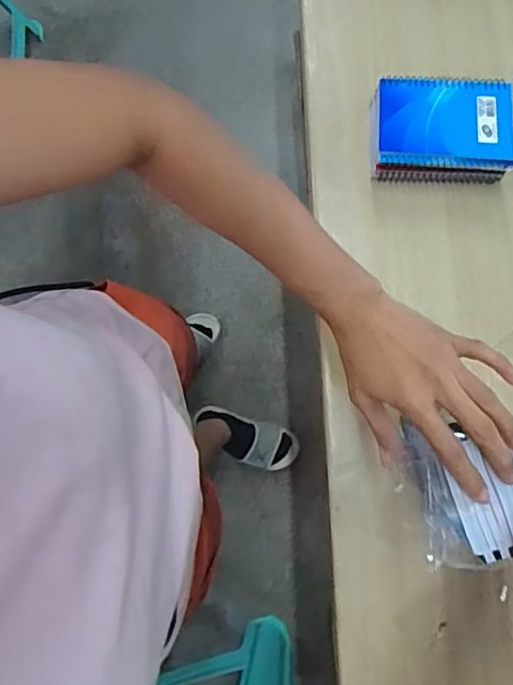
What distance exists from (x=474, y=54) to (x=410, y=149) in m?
0.19

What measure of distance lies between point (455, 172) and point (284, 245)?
258 millimetres

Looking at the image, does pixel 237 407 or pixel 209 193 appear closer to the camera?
pixel 209 193

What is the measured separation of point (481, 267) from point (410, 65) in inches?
9.54

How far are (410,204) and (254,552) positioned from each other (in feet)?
3.79

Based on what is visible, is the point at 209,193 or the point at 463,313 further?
the point at 463,313

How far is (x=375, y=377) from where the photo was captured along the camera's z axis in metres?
0.42

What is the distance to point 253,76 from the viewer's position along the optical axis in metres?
1.53

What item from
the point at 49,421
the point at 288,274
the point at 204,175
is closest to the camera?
the point at 49,421

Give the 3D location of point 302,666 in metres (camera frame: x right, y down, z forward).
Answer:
(0.109, 0.735, 1.509)

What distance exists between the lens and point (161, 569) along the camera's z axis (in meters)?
0.30

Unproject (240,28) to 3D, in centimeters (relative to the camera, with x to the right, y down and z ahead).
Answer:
(-5.0, -102.6, 162.5)

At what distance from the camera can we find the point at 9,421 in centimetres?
21.2

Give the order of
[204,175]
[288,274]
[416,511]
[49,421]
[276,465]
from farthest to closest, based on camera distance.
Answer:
[276,465]
[416,511]
[288,274]
[204,175]
[49,421]

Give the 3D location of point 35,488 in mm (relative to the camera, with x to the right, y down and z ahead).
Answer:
(-80, 50, 215)

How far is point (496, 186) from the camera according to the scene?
561 mm

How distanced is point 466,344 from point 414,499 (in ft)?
0.64

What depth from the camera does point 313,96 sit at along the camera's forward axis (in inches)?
22.51

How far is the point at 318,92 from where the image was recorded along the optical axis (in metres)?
0.57

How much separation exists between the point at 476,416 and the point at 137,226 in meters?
1.30

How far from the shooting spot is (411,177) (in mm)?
559

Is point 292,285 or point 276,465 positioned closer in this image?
point 292,285

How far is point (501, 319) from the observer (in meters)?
0.56
